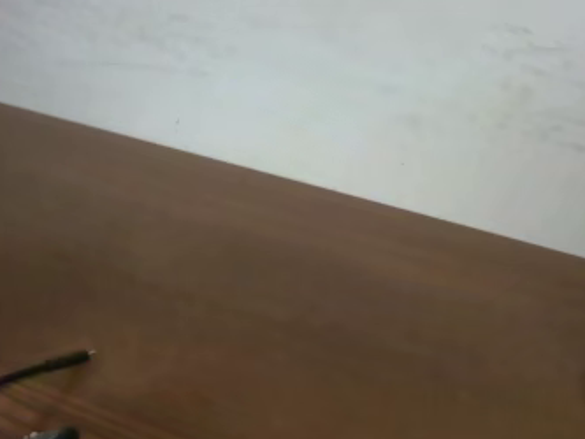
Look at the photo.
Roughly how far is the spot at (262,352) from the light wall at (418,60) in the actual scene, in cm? 34.0 cm
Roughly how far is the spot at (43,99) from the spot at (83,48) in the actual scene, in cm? 9.3 cm
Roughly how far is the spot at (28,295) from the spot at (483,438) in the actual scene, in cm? 31.7 cm
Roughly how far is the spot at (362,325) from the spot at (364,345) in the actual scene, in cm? 2.4 cm
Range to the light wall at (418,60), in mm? 565 mm
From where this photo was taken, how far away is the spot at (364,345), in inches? 15.8 in
